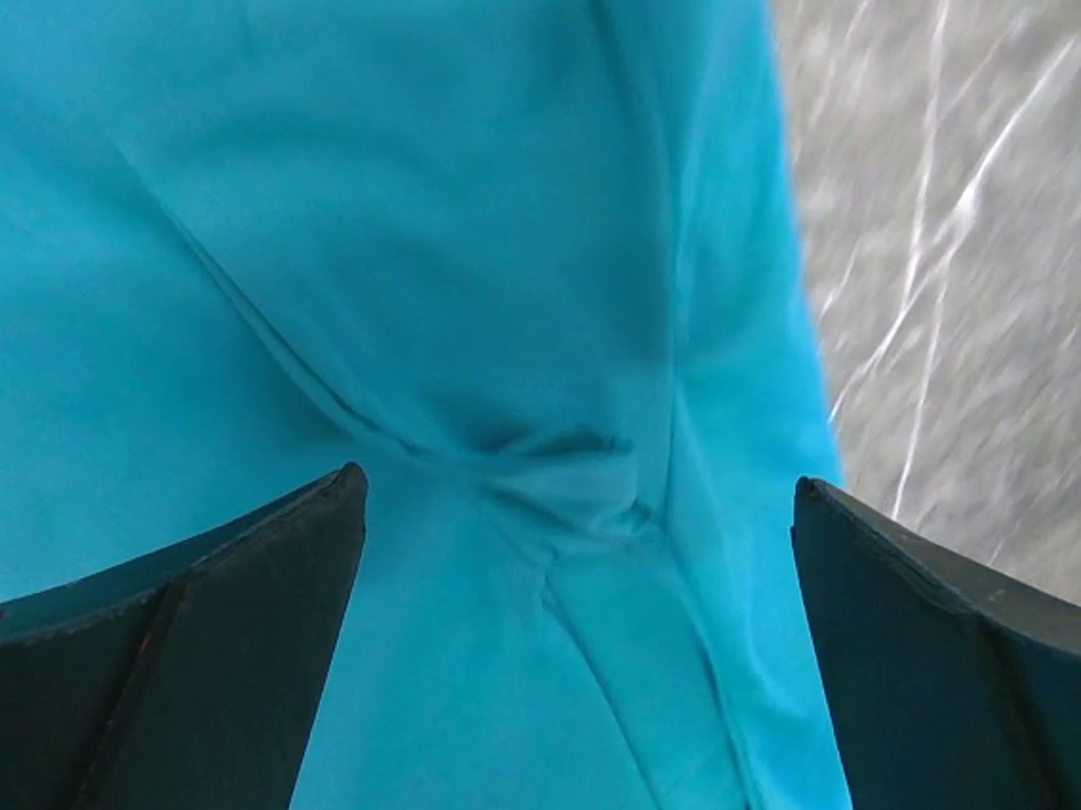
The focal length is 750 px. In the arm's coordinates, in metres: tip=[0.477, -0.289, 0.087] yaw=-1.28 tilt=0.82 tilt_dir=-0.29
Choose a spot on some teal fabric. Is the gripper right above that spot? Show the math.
Teal fabric: pixel (429, 212)
Where the gripper would land: (470, 421)
Gap right in the image ≈ -0.011 m
Gap up in the image ≈ 0.055 m
Image right, in the arm's axes = (cos(yaw), sin(yaw)) = (cos(-1.28), sin(-1.28)) = (0.287, -0.958)
Image up, in the arm's axes = (-sin(yaw), cos(yaw)) = (0.958, 0.287)
Move = gap right * image right + gap up * image up = -0.011 * (0.287, -0.958) + 0.055 * (0.958, 0.287) = (0.050, 0.026) m
Goal = tip + move = (0.477, -0.289) + (0.050, 0.026) = (0.527, -0.263) m
Distance to move = sqrt(0.050^2 + 0.026^2) = 0.056 m
Lined up (within 0.02 m)? 0.056 >= 0.02, so no
